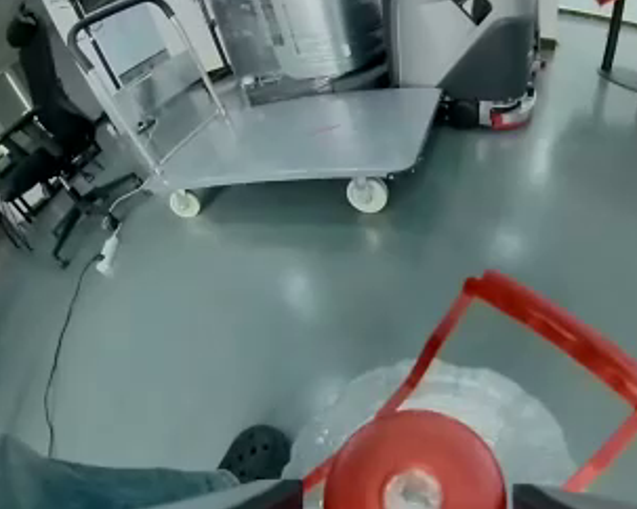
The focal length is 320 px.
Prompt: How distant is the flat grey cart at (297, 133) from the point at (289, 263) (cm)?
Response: Around 49.8 cm, point to point.

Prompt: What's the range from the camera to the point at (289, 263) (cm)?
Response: Close to 98.9 cm.

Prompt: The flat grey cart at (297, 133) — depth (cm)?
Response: Estimated at 117.9 cm.

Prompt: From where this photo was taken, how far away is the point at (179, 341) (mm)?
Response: Looks like 925 mm.

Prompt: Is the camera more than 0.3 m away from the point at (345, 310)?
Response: yes

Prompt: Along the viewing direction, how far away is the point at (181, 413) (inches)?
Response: Looks like 29.6 in.

